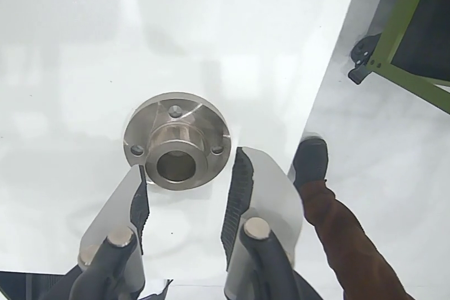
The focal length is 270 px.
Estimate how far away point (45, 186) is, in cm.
16.4
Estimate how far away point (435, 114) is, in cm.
79.2
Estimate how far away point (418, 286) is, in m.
1.378
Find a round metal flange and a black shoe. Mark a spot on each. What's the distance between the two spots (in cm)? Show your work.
Round metal flange: at (178, 135), depth ~ 12.2 cm
Black shoe: at (311, 154), depth ~ 82.1 cm
Difference in the image plane ~ 38.2 cm
Depth difference = 82.1 - 12.2 = 69.9 cm
Straight-line distance = sqrt(difference in the image plane**2 + depth difference**2) = sqrt(38.2**2 + 69.9**2) = 79.7 cm
